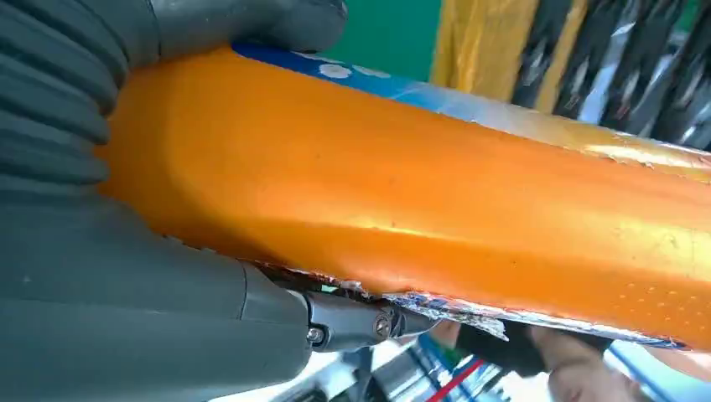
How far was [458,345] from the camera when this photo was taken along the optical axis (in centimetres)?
115.4

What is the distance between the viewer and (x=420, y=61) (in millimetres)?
427

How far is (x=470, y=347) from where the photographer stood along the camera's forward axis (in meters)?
1.129
